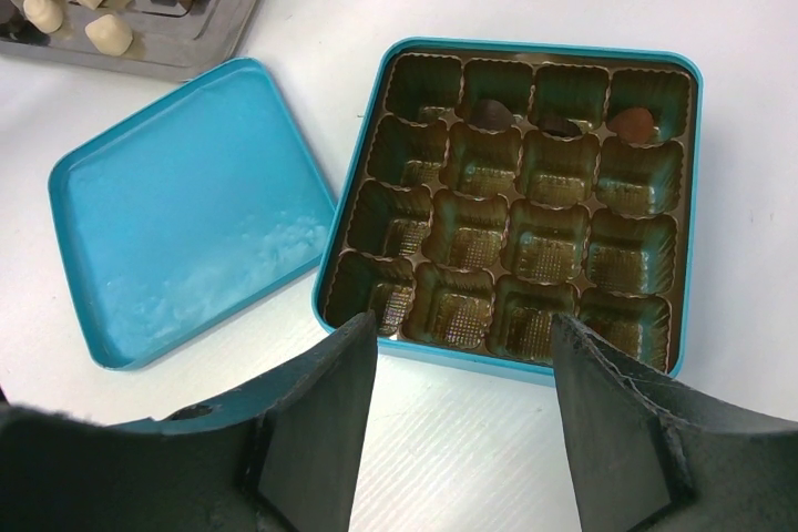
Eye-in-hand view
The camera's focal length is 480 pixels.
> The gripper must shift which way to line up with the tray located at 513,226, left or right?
From what I can see, right.
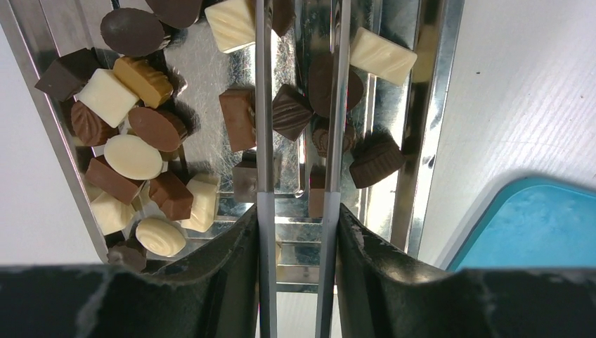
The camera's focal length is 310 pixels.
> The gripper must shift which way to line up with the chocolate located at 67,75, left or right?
From what I can see, left.
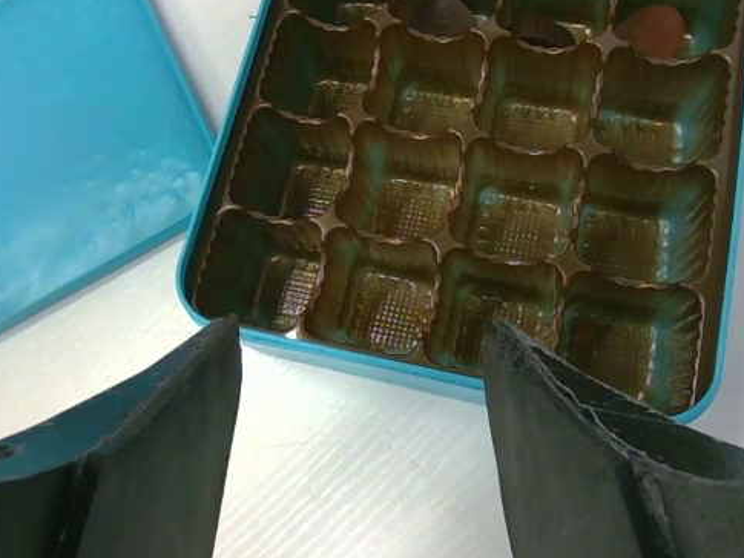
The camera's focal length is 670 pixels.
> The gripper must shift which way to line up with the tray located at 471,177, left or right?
From what I can see, right.
